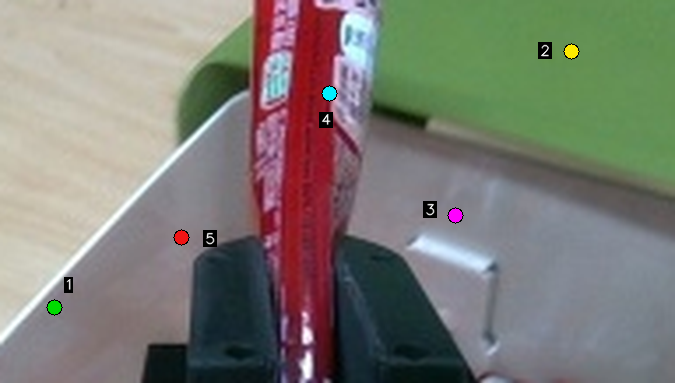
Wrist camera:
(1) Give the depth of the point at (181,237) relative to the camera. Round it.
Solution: Around 21 cm
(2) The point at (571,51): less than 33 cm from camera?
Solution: Yep
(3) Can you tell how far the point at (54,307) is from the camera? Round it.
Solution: Around 17 cm
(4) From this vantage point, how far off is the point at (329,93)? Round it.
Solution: Around 11 cm
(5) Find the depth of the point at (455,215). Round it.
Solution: Around 21 cm
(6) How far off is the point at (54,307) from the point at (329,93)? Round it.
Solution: Around 9 cm
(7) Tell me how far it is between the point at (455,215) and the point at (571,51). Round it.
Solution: Around 5 cm
